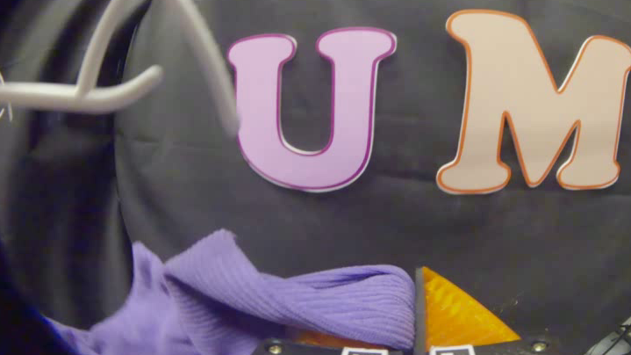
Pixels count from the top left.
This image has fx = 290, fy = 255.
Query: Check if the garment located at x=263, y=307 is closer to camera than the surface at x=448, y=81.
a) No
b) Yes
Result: b)
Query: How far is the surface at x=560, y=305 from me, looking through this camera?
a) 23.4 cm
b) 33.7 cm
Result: b)
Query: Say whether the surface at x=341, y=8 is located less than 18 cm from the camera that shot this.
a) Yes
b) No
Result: b)
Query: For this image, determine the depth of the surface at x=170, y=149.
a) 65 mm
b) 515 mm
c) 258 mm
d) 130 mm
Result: b)
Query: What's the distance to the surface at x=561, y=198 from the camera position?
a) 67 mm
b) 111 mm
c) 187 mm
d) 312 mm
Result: d)
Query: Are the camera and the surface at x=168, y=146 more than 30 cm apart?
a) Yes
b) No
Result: a)
